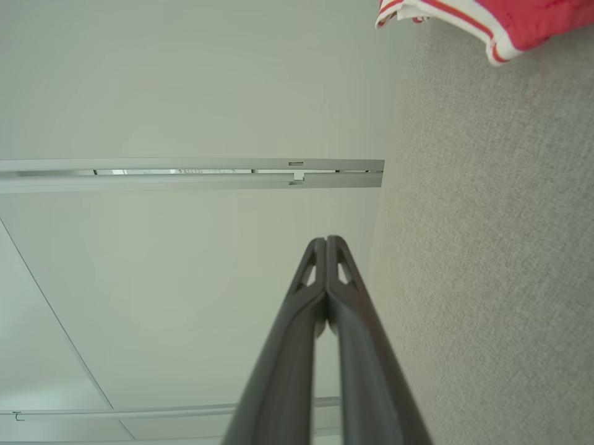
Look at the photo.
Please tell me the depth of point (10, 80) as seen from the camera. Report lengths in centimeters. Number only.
62.4
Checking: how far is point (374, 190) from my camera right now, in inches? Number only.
30.4
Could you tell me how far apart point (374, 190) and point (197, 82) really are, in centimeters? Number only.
47.4
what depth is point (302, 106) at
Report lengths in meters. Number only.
0.669
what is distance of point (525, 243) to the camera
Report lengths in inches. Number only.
6.1
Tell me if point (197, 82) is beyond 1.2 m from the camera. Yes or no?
No
